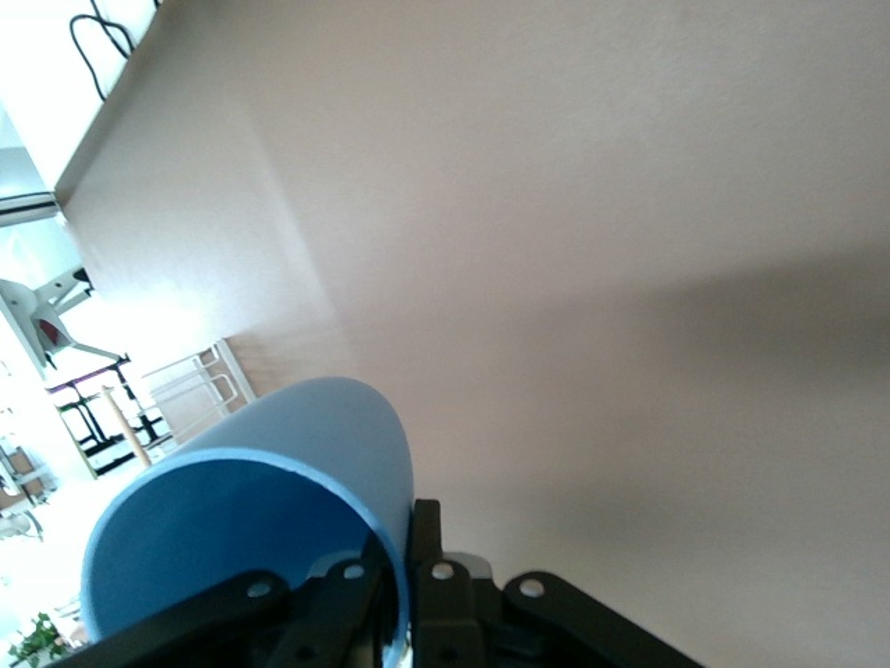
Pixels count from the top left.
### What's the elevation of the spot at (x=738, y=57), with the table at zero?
0 millimetres

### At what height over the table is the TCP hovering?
303 millimetres

